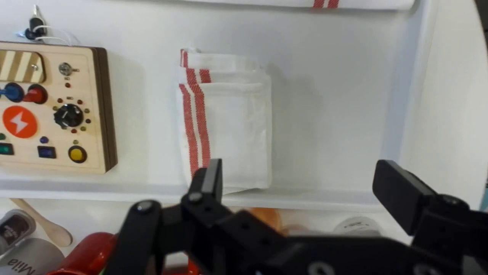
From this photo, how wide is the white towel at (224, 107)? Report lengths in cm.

10.5 cm

